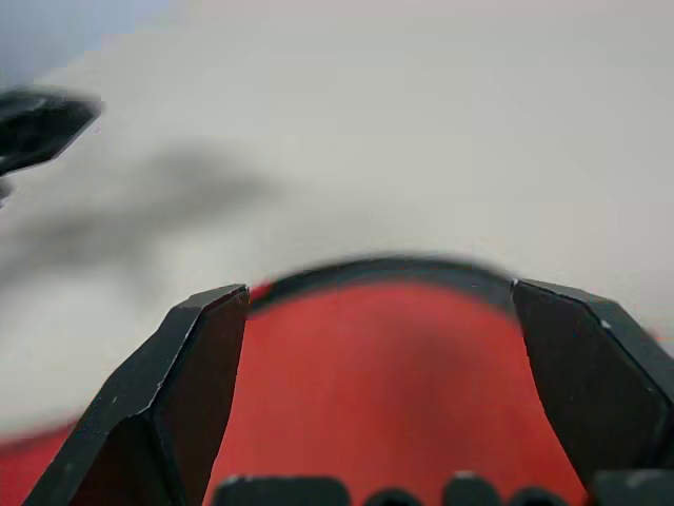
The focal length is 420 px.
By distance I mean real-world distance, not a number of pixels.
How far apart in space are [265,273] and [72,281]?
5.15 inches

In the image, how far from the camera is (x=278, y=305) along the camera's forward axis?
20.1 centimetres

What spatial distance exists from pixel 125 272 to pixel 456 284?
0.19 m

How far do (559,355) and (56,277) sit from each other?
11.12 inches

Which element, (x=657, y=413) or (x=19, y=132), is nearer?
(x=657, y=413)

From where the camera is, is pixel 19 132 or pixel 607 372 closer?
pixel 607 372

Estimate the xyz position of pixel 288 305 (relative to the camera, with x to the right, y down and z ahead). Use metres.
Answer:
(-0.020, 0.025, 0.199)

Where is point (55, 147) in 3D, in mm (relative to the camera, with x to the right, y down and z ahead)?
(-125, -48, 188)

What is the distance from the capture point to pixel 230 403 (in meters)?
0.09

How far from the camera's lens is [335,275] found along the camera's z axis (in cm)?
20.4

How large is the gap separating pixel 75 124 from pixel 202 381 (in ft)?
0.56

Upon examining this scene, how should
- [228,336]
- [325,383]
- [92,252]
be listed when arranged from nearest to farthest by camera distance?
[228,336] → [325,383] → [92,252]

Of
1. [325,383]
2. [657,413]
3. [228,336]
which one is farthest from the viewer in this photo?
[325,383]

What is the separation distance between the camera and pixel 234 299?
92mm

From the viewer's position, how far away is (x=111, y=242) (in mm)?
271

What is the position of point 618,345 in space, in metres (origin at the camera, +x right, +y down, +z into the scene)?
(0.046, 0.015, 0.066)

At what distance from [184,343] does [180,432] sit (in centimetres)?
1.4

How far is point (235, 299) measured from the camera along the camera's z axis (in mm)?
93

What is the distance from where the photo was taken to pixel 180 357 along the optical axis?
6.6 centimetres

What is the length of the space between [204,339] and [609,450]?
6.9cm

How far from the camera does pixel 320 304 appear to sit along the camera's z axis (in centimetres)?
19.5

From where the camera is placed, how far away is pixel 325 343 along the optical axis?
180mm
